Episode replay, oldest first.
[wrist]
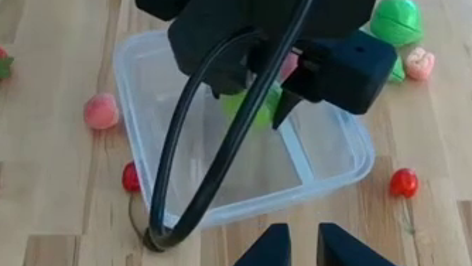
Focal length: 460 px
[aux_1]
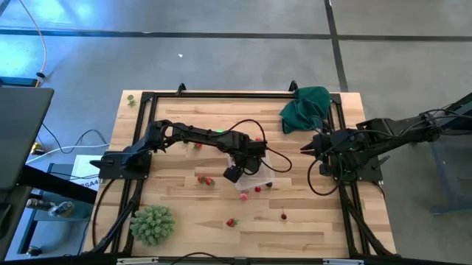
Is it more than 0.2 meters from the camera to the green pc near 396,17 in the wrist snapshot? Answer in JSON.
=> {"answer": true}
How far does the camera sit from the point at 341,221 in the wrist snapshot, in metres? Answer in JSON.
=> {"answer_m": 0.376}
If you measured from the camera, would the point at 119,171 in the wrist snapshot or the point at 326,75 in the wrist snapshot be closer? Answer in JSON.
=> {"answer": "point at 326,75 in the wrist snapshot"}
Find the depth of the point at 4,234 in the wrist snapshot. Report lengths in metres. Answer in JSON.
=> {"answer_m": 0.357}
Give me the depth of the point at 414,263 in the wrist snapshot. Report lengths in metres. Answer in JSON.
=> {"answer_m": 0.361}
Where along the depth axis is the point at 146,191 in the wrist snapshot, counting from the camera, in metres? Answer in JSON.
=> {"answer_m": 0.355}
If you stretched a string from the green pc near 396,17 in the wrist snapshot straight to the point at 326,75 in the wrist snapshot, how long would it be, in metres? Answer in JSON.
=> {"answer_m": 0.192}
